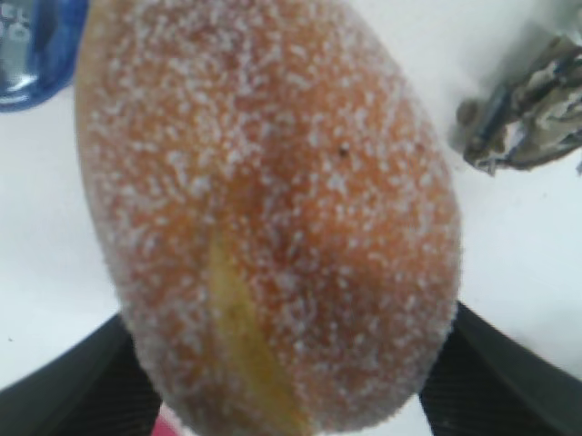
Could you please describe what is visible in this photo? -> A large brown, bread-like item covered in white specks fills the middle of the view above a white surface, with dark gripper fingers at the bottom edge. A shiny blue object is partly visible at the top left, and a crumpled-looking, silvery-brown object is at the upper right. A bit of something pinkish-red shows near the bottom.
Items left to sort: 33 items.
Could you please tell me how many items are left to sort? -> 33 items
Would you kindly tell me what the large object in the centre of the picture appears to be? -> A sugar-dusted bread or pastry
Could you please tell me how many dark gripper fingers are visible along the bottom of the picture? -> There are two dark gripper fingers visible.
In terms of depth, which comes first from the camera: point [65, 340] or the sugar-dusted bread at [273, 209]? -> The sugar-dusted bread at [273, 209]
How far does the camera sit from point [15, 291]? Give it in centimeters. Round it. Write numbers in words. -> Thirteen centimetres
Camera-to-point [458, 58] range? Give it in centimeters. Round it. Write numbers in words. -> Eleven centimetres
